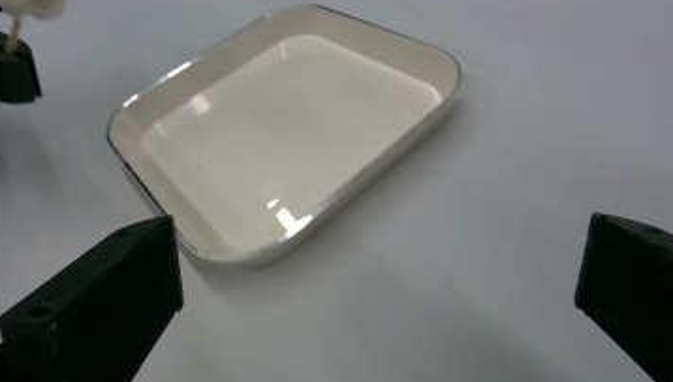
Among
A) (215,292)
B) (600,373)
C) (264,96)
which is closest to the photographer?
(600,373)

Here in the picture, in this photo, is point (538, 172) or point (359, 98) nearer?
point (538, 172)

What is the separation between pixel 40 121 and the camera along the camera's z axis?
0.280 metres

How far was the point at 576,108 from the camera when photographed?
186 mm

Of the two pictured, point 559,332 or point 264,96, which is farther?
point 264,96

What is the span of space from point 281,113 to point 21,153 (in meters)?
0.175

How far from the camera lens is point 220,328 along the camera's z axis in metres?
0.152

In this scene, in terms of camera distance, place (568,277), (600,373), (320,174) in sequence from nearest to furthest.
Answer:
1. (600,373)
2. (568,277)
3. (320,174)

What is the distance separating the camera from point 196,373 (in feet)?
0.469

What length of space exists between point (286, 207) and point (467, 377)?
0.319ft

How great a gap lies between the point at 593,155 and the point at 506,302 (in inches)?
3.06

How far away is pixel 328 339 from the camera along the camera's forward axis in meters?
0.141

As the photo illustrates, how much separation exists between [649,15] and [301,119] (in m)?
0.193

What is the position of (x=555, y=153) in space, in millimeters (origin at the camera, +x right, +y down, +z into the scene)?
(93, -16, 173)

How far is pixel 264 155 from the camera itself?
205mm

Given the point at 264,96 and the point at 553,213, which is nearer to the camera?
the point at 553,213

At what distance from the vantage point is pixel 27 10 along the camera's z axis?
15.2 centimetres

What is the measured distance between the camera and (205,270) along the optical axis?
171mm

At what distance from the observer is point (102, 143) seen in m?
0.247

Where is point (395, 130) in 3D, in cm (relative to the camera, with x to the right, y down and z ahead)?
(2.8, -2.9, 19.6)

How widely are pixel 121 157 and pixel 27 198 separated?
0.073 m

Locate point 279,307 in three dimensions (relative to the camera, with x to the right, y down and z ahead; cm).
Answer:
(-2.2, 4.4, 15.3)

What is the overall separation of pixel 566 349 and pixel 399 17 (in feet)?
0.714
